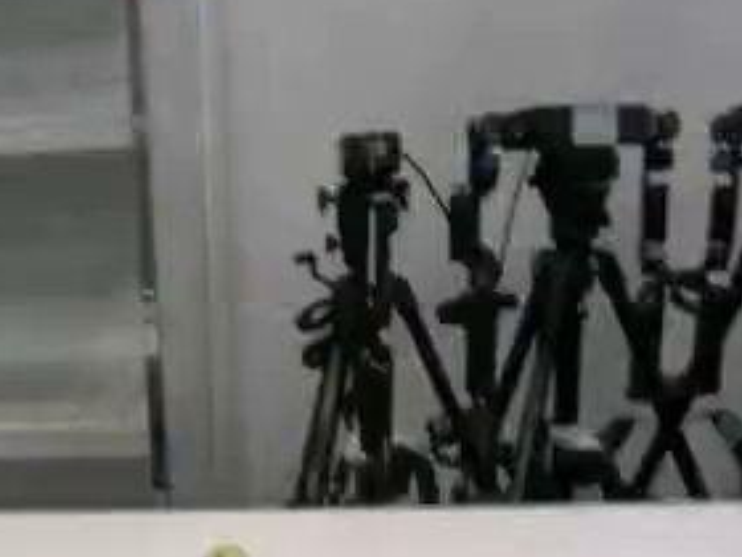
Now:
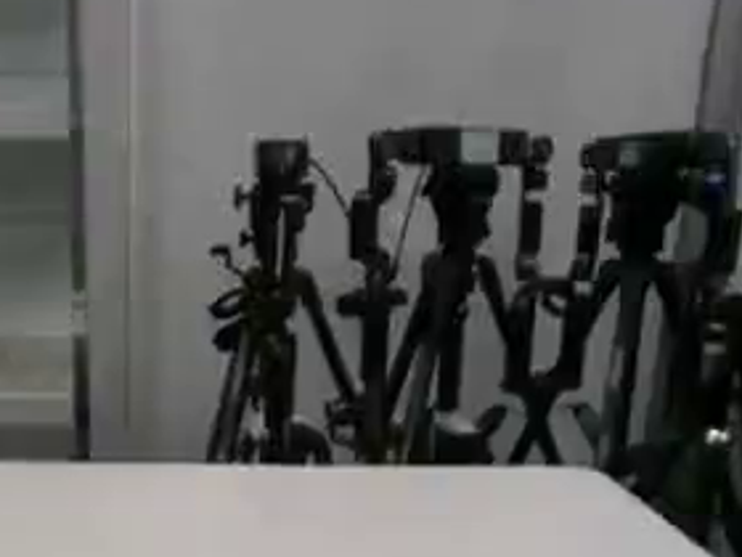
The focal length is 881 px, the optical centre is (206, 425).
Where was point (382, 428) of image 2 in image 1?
[491, 446]
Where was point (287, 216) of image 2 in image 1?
[378, 217]
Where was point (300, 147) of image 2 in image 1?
[391, 139]
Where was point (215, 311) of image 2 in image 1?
[302, 325]
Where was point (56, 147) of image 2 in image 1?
[121, 160]
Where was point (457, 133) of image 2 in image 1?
[567, 113]
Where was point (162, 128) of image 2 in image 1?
[240, 132]
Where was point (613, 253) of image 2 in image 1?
out of view
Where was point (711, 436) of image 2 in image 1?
out of view
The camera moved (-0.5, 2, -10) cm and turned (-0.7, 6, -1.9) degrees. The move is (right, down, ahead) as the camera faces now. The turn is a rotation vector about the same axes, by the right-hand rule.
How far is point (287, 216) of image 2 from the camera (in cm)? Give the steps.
Same point in image 1: (378, 217)
Lens distortion: small
With the camera's turn undone = (378, 217) rotated by (0.7, -6, 1.9) degrees = (291, 213)
Parallax in x = 291 − 287 = 4 px, too small to triangulate
Depth ≈ 111.8 cm
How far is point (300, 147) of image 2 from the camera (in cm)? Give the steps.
Same point in image 1: (391, 139)
Lens distortion: small
With the camera's turn undone = (391, 139) rotated by (0.7, -6, 1.9) degrees = (306, 137)
Parallax in y = 137 − 147 = -10 px
Pixels from centre = 137 − 425 = -288 px
Depth = (focal length × move down − pixels from centre × move ahead) / parallax = (881 × 2 − (-288) × (-10)) / (-10) = (1762 − 2880) / (-10) = -1118 / (-10) = 111.8 cm
